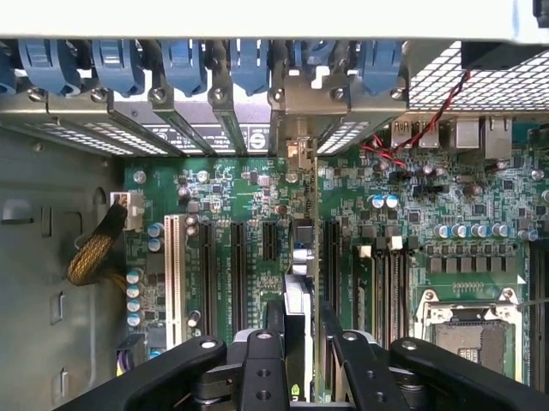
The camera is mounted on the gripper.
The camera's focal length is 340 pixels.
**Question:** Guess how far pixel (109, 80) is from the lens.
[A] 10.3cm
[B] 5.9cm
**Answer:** [A]

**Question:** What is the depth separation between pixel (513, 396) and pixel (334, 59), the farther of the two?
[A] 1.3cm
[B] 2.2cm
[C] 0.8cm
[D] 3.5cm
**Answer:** [D]

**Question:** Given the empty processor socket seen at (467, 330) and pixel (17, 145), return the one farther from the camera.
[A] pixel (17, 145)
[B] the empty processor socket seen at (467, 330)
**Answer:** [B]

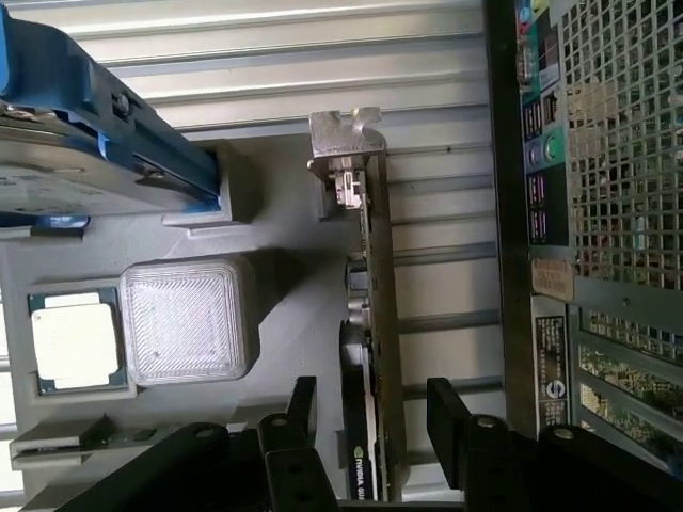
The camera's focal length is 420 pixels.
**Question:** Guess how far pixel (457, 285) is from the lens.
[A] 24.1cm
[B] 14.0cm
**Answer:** [A]

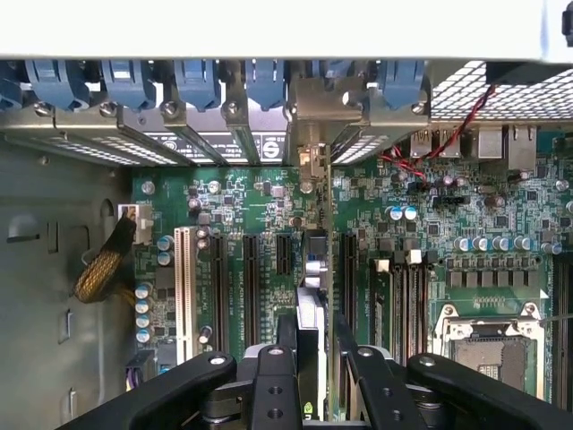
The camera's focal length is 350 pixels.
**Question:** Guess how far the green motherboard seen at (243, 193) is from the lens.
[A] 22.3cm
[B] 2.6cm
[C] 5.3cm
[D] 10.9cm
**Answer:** [A]

